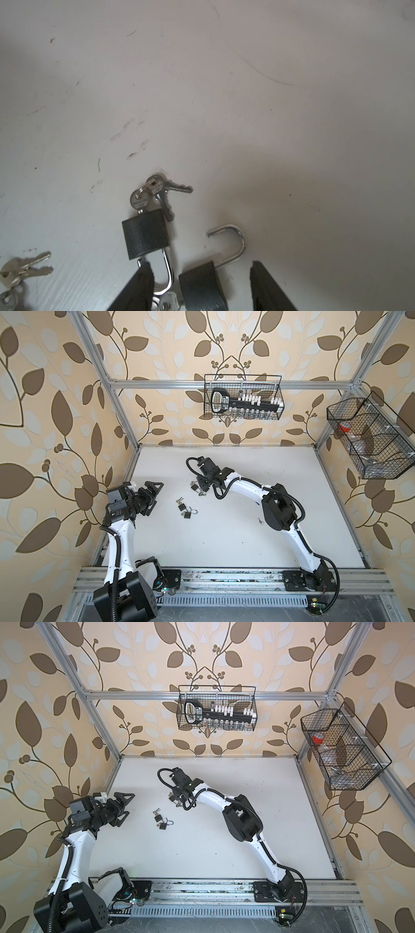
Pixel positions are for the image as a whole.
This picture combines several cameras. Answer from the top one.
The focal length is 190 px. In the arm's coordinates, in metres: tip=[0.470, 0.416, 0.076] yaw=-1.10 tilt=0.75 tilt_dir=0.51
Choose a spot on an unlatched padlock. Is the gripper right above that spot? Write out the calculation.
Unlatched padlock: at (201, 295)
Where the gripper would land: (203, 253)
Error right in the image ≈ -0.002 m
Error up in the image ≈ -0.025 m
Image right, in the arm's axes = (cos(yaw), sin(yaw)) = (cos(-1.10), sin(-1.10)) = (0.454, -0.891)
Image up, in the arm's axes = (-sin(yaw), cos(yaw)) = (0.891, 0.454)
Move = error right * image right + error up * image up = -0.002 * (0.454, -0.891) + (-0.025) * (0.891, 0.454) = (-0.023, -0.010) m
Target = tip + move = (0.470, 0.416) + (-0.023, -0.010) = (0.447, 0.406) m
Distance to move = sqrt((-0.023)^2 + (-0.010)^2) = 0.025 m
Lined up (within 0.02 m)? 0.025 >= 0.02, so no
